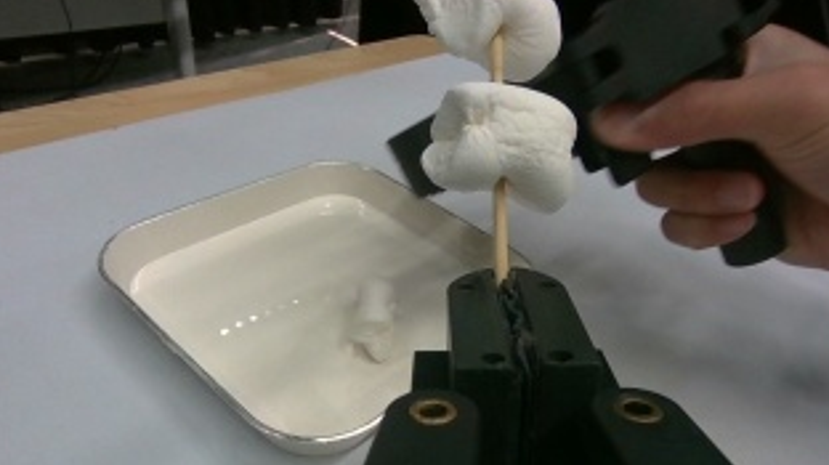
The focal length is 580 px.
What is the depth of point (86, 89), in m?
1.61
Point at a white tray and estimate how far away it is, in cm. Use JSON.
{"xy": [240, 269], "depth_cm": 26.6}
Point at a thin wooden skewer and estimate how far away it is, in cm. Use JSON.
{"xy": [498, 41], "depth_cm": 14.4}
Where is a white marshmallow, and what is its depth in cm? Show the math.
Position in the image: (503, 128)
Edges: (495, 181), (518, 88)
Size in pixels = sqrt((518 - 495)^2 + (181 - 88)^2) = 96 px
Physical size ≈ 2.0 cm
Distance = focal length * physical size / size in pixels = 580 * 2.0 / 96 = 12.1 cm
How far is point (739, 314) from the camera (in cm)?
30.3
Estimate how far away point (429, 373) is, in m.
0.09
